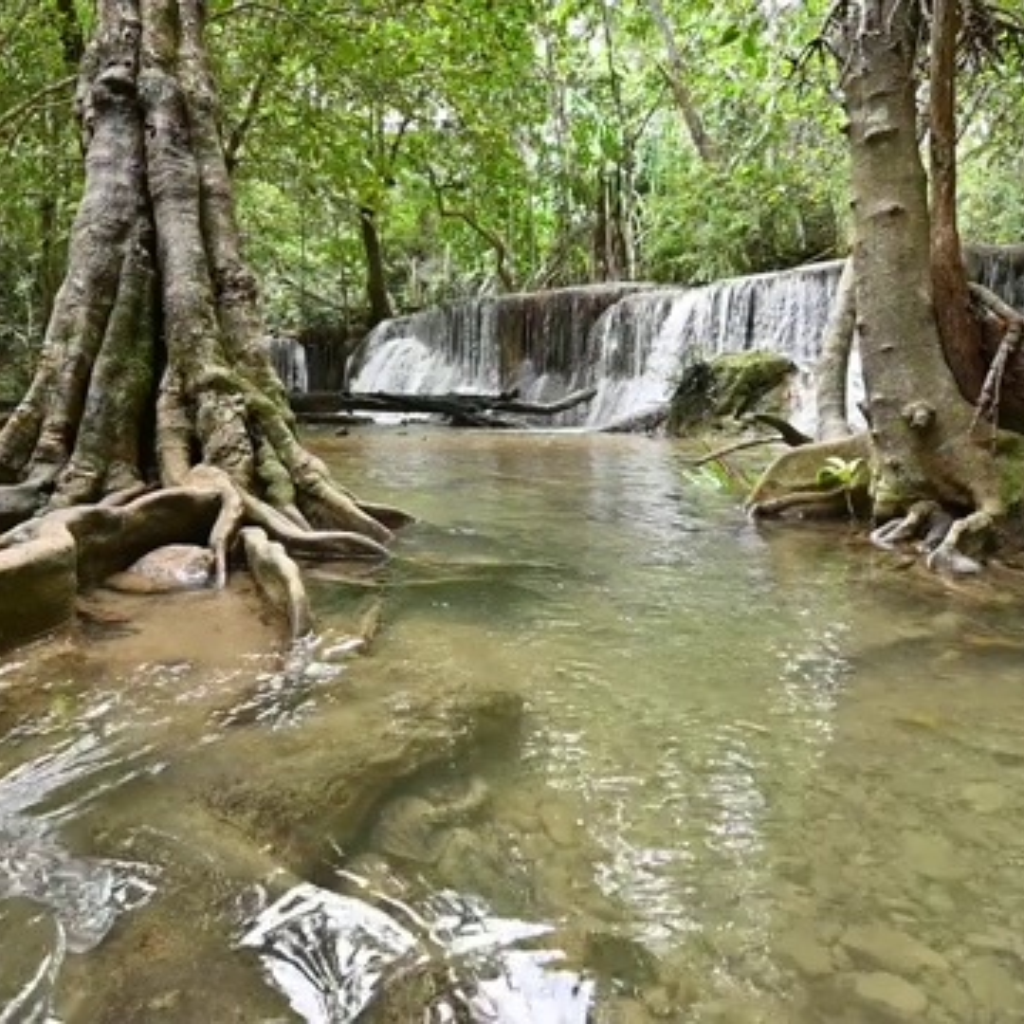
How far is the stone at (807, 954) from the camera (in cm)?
153.2
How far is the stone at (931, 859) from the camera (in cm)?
182.5
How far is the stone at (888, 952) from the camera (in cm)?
153.7
